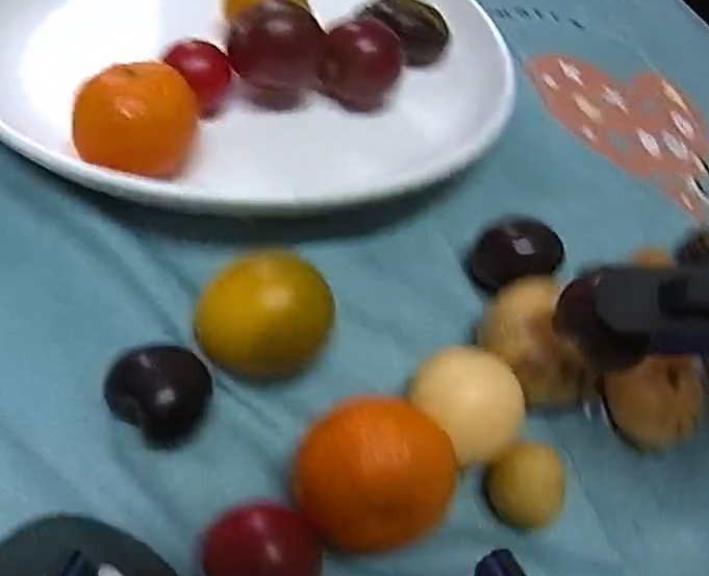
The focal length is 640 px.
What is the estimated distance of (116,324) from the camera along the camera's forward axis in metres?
0.195

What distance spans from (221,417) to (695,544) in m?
0.184

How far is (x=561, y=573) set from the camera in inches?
7.31

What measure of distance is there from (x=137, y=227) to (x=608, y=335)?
0.157 metres

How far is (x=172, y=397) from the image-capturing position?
169 mm

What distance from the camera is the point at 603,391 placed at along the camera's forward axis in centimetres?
23.3

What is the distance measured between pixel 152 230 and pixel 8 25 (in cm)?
14.4

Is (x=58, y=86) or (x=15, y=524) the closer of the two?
(x=15, y=524)

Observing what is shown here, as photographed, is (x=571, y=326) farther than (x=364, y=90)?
No

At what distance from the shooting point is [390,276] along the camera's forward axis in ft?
0.775

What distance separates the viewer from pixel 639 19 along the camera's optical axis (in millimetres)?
453

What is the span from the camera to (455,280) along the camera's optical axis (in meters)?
0.244

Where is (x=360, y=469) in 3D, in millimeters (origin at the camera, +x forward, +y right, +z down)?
(157, 2, 45)

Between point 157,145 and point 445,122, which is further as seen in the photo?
point 445,122

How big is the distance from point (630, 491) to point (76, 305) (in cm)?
20.5

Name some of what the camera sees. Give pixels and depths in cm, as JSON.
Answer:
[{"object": "white plate", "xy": [34, 31], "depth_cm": 26.4}, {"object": "red fruit", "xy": [260, 558], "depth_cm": 14.6}, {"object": "yellow-green fruit", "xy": [266, 312], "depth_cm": 17.9}]

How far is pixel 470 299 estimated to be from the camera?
0.241m

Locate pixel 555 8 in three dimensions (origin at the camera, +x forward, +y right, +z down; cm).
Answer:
(42.0, 14.8, -20.6)
